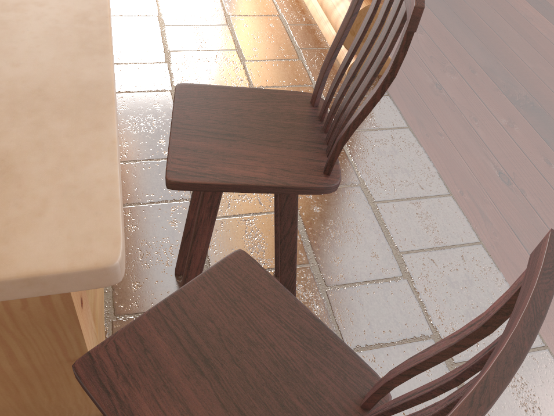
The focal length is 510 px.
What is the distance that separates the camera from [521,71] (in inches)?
135

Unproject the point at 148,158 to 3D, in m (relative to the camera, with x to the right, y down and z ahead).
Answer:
(-0.61, -0.24, 2.43)

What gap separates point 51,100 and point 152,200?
5.22 ft

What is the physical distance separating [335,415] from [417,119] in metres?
2.34

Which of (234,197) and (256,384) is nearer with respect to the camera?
(256,384)

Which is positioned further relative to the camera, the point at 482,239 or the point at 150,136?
the point at 150,136

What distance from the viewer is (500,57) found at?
11.6ft

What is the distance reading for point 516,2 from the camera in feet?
13.8

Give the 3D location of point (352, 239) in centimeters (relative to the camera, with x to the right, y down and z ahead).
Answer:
(33, 14, 226)

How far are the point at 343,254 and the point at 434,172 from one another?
0.78 meters

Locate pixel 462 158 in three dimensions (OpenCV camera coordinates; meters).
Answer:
(0.98, -0.26, 2.73)

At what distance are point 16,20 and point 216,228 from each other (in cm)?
145

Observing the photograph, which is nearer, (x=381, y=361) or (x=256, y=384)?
(x=256, y=384)

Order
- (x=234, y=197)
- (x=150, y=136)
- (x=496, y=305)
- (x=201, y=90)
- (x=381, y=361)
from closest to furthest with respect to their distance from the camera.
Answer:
(x=496, y=305) < (x=201, y=90) < (x=381, y=361) < (x=234, y=197) < (x=150, y=136)

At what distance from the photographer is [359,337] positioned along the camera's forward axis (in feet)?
6.36

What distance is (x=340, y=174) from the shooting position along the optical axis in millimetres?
1263

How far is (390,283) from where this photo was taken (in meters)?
2.12

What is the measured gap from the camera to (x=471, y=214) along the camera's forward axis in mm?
2463

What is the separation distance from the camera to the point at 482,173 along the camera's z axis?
8.78ft

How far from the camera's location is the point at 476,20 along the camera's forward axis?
3.87 m

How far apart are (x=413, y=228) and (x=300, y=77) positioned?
47.9 inches

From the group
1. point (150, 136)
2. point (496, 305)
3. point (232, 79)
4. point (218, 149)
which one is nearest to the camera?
point (496, 305)

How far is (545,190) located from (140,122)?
2102 millimetres
